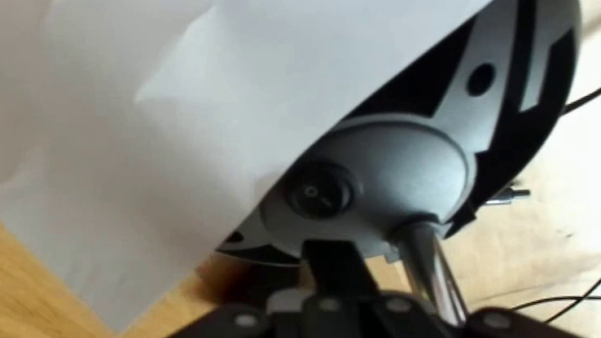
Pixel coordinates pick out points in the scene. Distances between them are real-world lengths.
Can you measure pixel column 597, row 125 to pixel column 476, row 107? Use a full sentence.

Pixel column 597, row 125 and pixel column 476, row 107 are 0.173 meters apart.

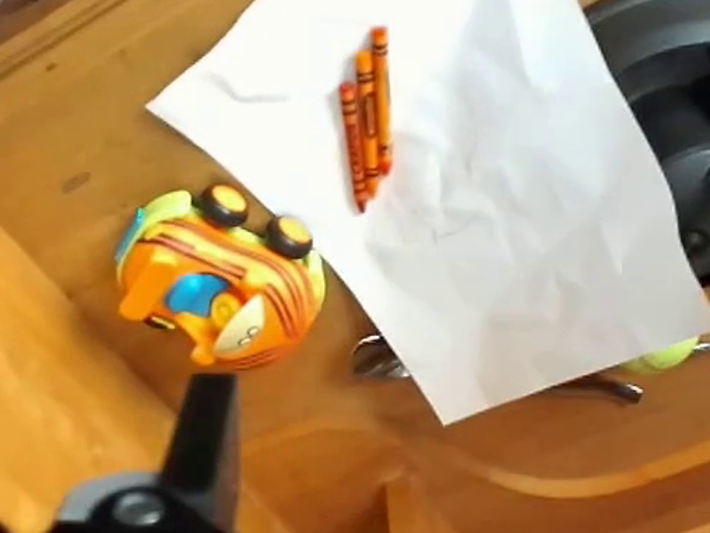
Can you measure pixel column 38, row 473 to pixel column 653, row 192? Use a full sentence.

Pixel column 38, row 473 and pixel column 653, row 192 are 0.337 meters apart.

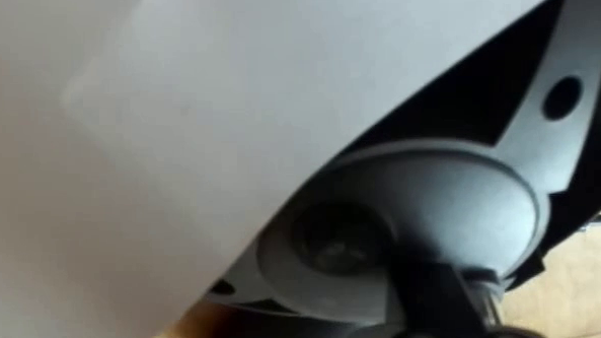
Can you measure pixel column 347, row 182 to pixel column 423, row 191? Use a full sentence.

Pixel column 347, row 182 and pixel column 423, row 191 are 0.016 meters apart.

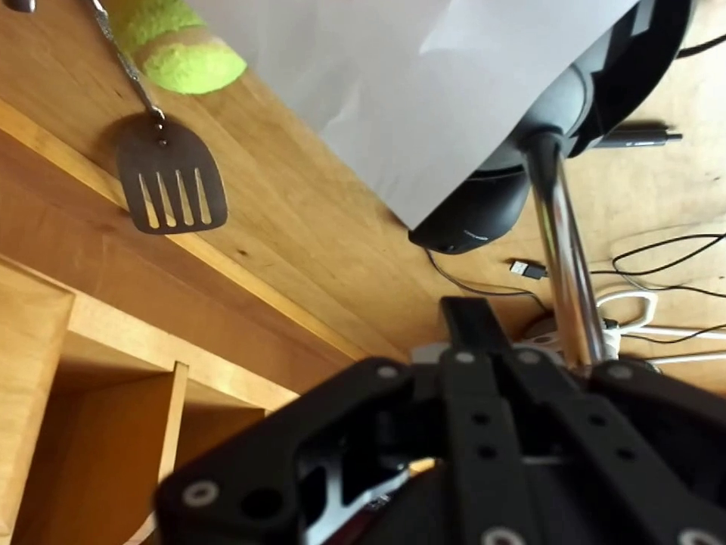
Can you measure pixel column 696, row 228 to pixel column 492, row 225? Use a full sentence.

Pixel column 696, row 228 and pixel column 492, row 225 are 0.184 meters apart.

